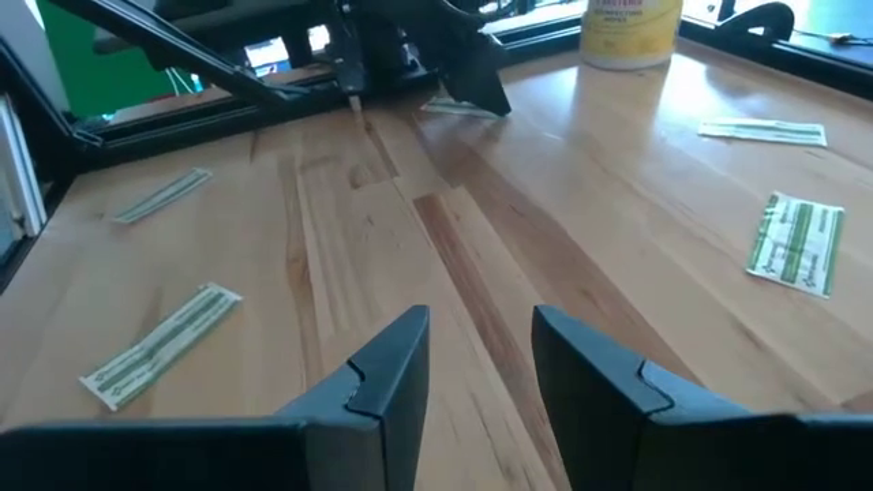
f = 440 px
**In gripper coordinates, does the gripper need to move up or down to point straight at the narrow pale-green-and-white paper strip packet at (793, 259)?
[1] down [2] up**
[1] down

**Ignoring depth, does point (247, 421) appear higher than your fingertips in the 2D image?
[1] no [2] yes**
[1] no

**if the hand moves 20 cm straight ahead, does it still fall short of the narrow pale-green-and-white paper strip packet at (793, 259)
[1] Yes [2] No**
[2] No

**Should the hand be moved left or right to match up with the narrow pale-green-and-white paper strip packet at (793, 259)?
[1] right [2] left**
[1] right

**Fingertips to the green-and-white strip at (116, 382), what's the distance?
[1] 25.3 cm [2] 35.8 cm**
[1] 25.3 cm

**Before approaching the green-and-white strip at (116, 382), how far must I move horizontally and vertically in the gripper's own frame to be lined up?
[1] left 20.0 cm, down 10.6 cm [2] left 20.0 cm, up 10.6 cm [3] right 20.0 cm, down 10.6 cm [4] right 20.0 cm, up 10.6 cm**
[1] left 20.0 cm, down 10.6 cm

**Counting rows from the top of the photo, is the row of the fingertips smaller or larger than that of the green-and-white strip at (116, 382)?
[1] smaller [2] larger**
[1] smaller

